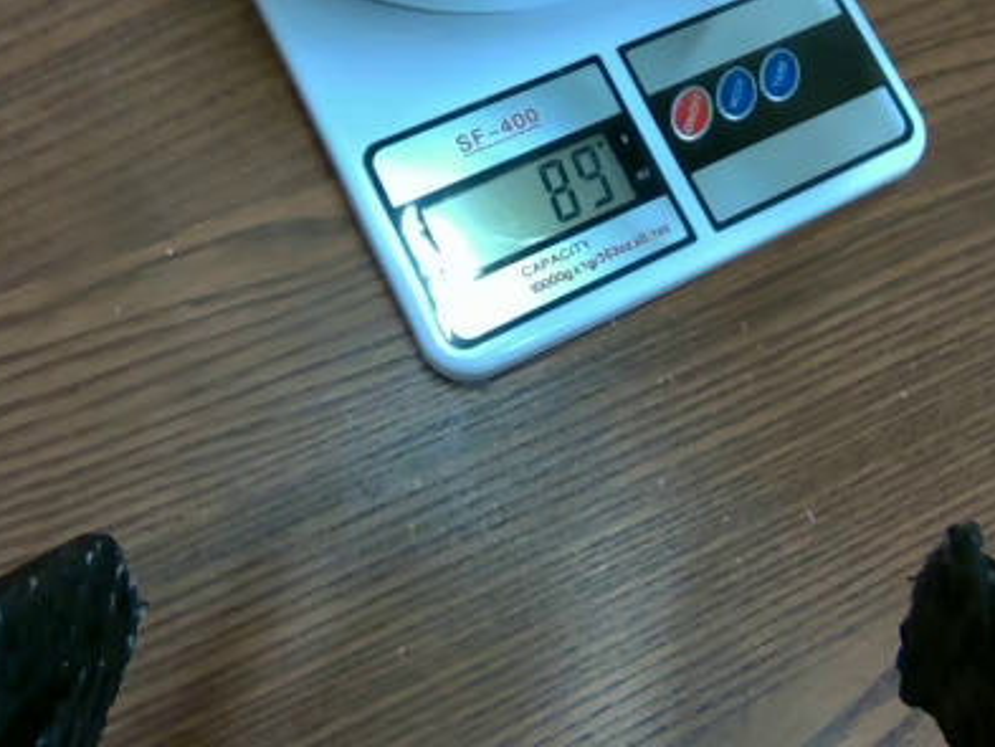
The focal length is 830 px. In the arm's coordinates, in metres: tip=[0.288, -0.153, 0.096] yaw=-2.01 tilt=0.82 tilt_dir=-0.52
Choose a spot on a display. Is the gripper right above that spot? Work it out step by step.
Display: pixel (565, 188)
Going straight down, the gripper lands at: (493, 591)
Offset right in the image ≈ 0.014 m
Offset up in the image ≈ 0.094 m
Image right, in the arm's axes = (cos(yaw), sin(yaw)) = (cos(-2.01), sin(-2.01)) = (-0.425, -0.905)
Image up, in the arm's axes = (-sin(yaw), cos(yaw)) = (0.905, -0.425)
Move = offset right × image right + offset up × image up = 0.014 × (-0.425, -0.905) + 0.094 × (0.905, -0.425) = (0.079, -0.053) m
Target = tip + move = (0.288, -0.153) + (0.079, -0.053) = (0.367, -0.206) m
Distance to move = √(0.079² + (-0.053)²) = 0.095 m
Lined up (within 0.02 m)? 0.095 ≥ 0.02, so no
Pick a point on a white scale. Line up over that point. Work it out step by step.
White scale: pixel (598, 112)
Going straight down, the gripper lands at: (493, 591)
Offset right in the image ≈ 0.023 m
Offset up in the image ≈ 0.116 m
Image right, in the arm's axes = (cos(yaw), sin(yaw)) = (cos(-2.01), sin(-2.01)) = (-0.425, -0.905)
Image up, in the arm's axes = (-sin(yaw), cos(yaw)) = (0.905, -0.425)
Move = offset right × image right + offset up × image up = 0.023 × (-0.425, -0.905) + 0.116 × (0.905, -0.425) = (0.095, -0.070) m
Target = tip + move = (0.288, -0.153) + (0.095, -0.070) = (0.383, -0.223) m
Distance to move = √(0.095² + (-0.070)²) = 0.118 m
Lined up before the move (within 0.02 m)? 0.118 ≥ 0.02, so no
